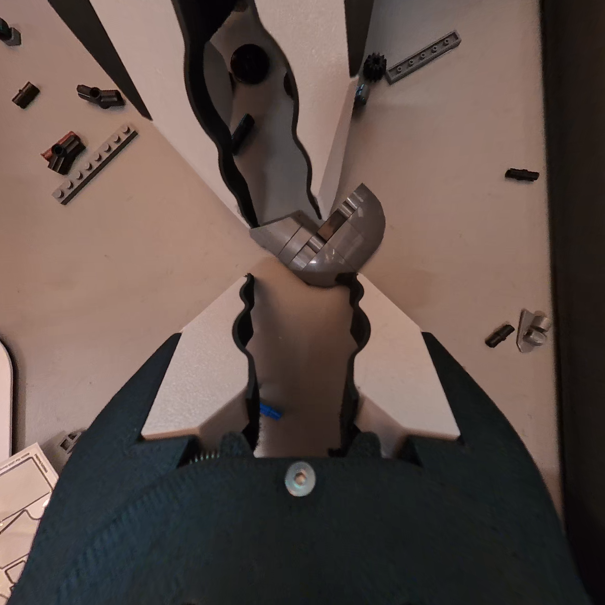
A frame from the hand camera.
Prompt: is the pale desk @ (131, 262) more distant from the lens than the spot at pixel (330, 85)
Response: yep

